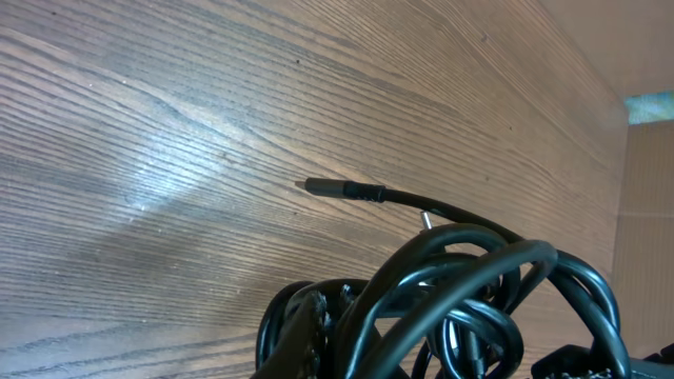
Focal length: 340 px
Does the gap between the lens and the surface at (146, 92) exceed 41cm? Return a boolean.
false
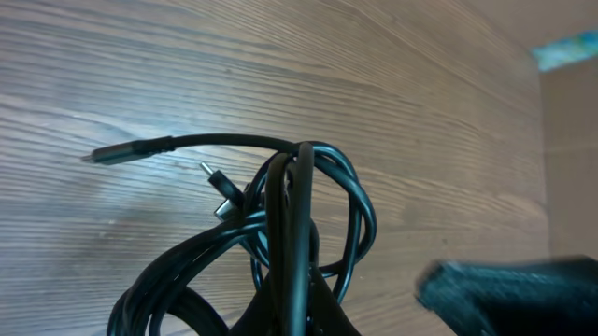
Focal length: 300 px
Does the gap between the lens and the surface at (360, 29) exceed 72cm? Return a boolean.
false
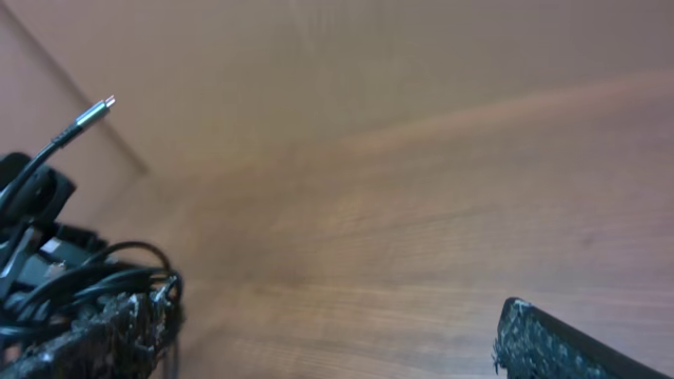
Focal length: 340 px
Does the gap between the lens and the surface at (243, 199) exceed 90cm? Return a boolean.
false
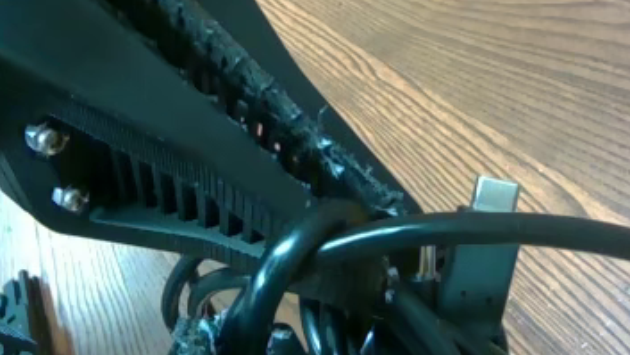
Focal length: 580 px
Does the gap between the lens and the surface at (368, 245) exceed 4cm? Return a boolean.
true
